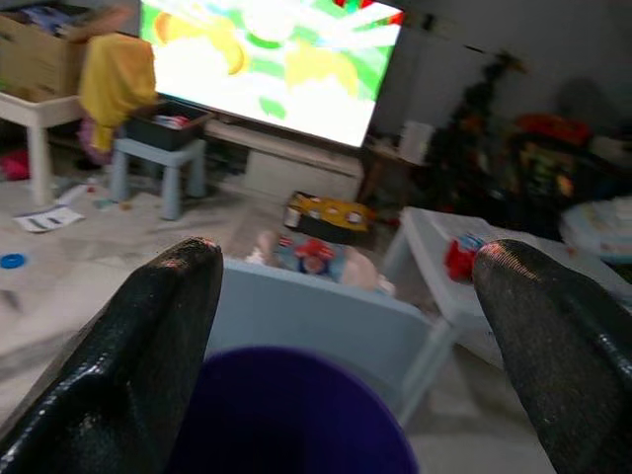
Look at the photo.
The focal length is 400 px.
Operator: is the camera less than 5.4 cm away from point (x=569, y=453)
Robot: No.
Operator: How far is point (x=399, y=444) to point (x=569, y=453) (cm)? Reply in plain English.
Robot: I get 41.2 cm.
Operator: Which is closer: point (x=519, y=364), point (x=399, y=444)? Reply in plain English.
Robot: Point (x=519, y=364) is nearer the lens.
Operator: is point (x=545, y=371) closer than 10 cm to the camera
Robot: Yes.
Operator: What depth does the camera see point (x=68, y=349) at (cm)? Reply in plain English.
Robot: 6.3 cm.
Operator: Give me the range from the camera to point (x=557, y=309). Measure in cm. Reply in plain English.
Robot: It's about 7.1 cm away.
